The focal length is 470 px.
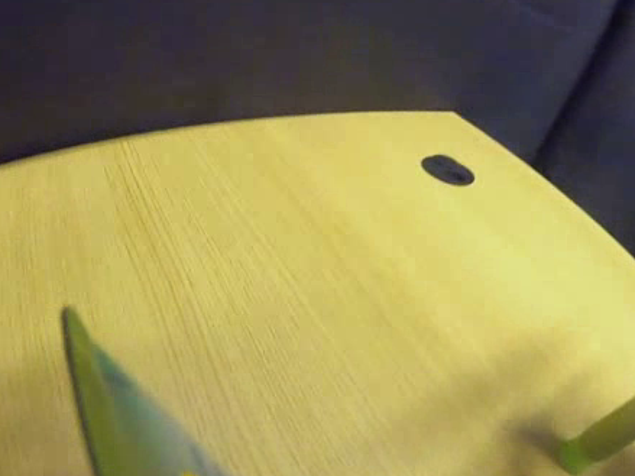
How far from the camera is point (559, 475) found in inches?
9.45

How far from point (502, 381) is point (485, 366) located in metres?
0.018

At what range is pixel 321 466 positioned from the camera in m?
0.221

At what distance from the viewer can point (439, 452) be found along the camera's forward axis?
0.241m

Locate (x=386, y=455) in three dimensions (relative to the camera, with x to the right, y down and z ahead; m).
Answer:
(0.041, 0.138, 0.234)

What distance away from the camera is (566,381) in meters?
0.306

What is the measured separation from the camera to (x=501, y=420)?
0.268m

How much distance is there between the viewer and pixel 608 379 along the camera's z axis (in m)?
0.317

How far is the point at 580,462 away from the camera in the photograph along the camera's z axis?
0.235m

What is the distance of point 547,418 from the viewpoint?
0.902ft

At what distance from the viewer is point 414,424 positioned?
0.832 feet

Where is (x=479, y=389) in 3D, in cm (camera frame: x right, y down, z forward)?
(11.2, 11.2, 28.4)

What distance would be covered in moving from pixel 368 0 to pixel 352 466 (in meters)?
0.459

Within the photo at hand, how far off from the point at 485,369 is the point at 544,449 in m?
0.078

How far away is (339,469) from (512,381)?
15.1cm

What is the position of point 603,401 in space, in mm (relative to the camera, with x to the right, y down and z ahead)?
(233, 135, 298)
